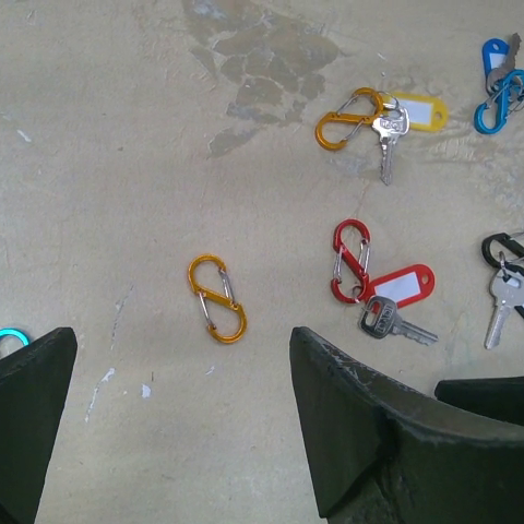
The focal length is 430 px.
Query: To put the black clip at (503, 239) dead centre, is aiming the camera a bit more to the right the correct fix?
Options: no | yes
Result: yes
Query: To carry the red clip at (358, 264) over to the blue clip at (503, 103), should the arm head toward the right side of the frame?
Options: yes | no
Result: yes
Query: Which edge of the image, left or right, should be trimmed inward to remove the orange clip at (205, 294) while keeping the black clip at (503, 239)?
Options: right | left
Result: left
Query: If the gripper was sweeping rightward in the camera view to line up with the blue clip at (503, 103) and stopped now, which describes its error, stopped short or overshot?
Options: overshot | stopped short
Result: stopped short
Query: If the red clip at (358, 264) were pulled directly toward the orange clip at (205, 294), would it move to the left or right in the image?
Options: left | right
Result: left
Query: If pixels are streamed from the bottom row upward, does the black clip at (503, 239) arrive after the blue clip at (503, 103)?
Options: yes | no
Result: no
